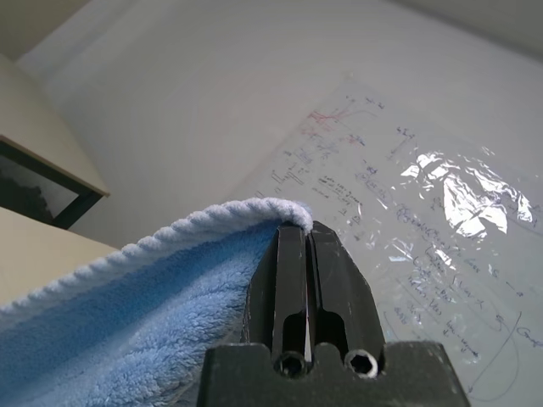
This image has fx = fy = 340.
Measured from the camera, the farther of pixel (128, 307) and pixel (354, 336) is pixel (128, 307).
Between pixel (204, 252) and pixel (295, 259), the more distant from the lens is pixel (204, 252).
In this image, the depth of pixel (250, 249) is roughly 13.0 centimeters.
